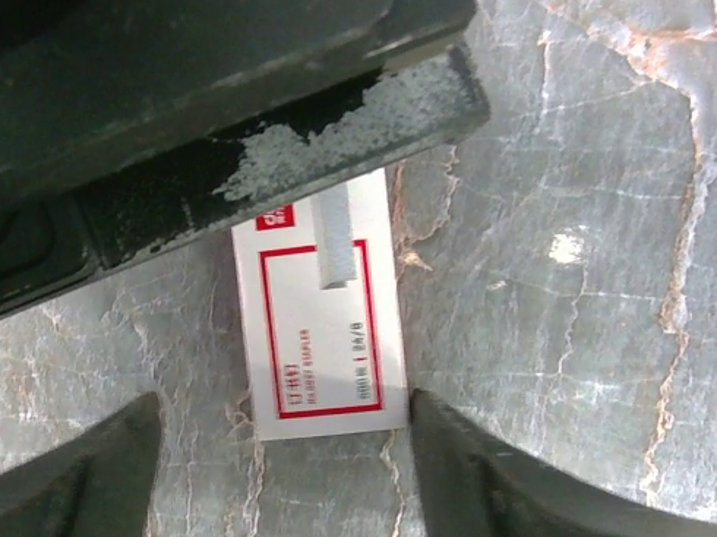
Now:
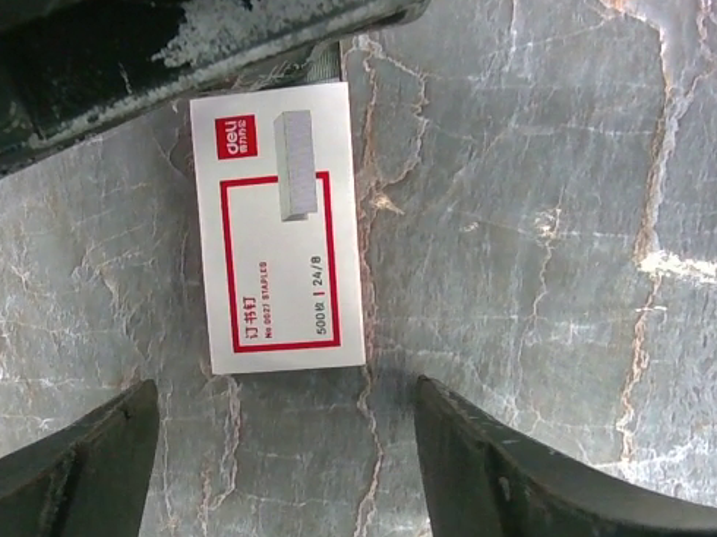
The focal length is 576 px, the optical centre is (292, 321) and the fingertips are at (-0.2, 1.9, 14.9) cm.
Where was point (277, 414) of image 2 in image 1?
[300, 462]
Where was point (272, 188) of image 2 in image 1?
[311, 257]
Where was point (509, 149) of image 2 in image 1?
[538, 210]
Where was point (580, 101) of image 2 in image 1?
[609, 165]
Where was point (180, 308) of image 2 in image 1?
[208, 354]
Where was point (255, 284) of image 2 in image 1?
[297, 351]
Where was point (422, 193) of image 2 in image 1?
[450, 251]
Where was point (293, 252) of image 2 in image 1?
[333, 319]
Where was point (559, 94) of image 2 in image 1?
[589, 157]
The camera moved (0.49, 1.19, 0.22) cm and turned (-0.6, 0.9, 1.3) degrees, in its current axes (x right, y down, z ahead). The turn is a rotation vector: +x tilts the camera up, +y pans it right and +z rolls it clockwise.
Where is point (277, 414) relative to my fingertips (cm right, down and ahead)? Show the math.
In image 1: (300, 462)
Lens distortion: small
Without the rotation = (300, 462) rotated by (0.6, -0.9, -1.3) degrees = (294, 455)
Parallax in y = 455 - 414 = 41 px
Pixels from centre = 455 - 321 = 134 px
Depth = (focal length * move down - pixels from centre * move ahead) / parallax = (576 * 1.19 - 134 * 0.22) / 41 = (685.44 - 29.48) / 41 = 655.96 / 41 = 16.0 cm
Right of the camera = (x - centre x) * depth / focal length = (277 - 292) * 16.0 / 576 = -0.4 cm
Down from the camera = (y - centre y) * depth / focal length = (414 - 321) * 16.0 / 576 = 2.6 cm
Offset = (right, down, depth) - fingertips = (-0.4, 2.6, 16.0) - (-0.2, 1.9, 14.9) = (-0.2, 0.7, 1.1) cm
Between the fingers? maybe
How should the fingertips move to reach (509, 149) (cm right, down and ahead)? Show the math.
In image 1: (538, 210)
Lens distortion: small
Without the rotation = (538, 210) rotated by (0.6, -0.9, -1.3) degrees = (525, 199)
Parallax in y = 199 - 149 = 50 px
Pixels from centre = 199 - 321 = -122 px
Depth = (focal length * move down - pixels from centre * move ahead) / parallax = (576 * 1.19 - (-122) * 0.22) / 50 = (685.44 - (-26.84)) / 50 = 712.28 / 50 = 14.2 cm
Right of the camera = (x - centre x) * depth / focal length = (509 - 292) * 14.2 / 576 = 5.3 cm
Down from the camera = (y - centre y) * depth / focal length = (149 - 321) * 14.2 / 576 = -4.2 cm
Offset = (right, down, depth) - fingertips = (5.3, -4.2, 14.2) - (-0.2, 1.9, 14.9) = (5.5, -6.1, -0.7) cm
Between the fingers? no
